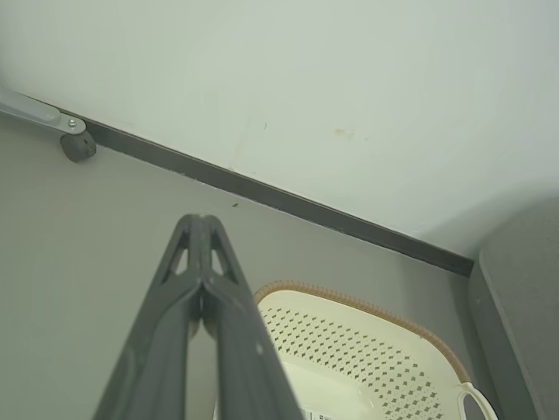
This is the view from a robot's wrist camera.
Question: Let me check the distance from point [15, 78] to point [520, 217]. [inches] Just the number.
Answer: 38.5

Question: Estimate the distance that separates point [426, 267] and point [9, 107]. [inches] Just the number.
Answer: 35.5

Question: Compute the depth of point [520, 217] in camera coordinates. [inches] Just the number.
Answer: 29.9

Question: Answer this for the image: point [405, 300] closer to the camera than point [9, 107]?
Answer: No

Question: Estimate the real-world distance between point [405, 300] and point [417, 378]. [inches] Just the number.
Answer: 9.8

Question: What's the depth to point [417, 378]? [inches] Just the number.
Answer: 21.9

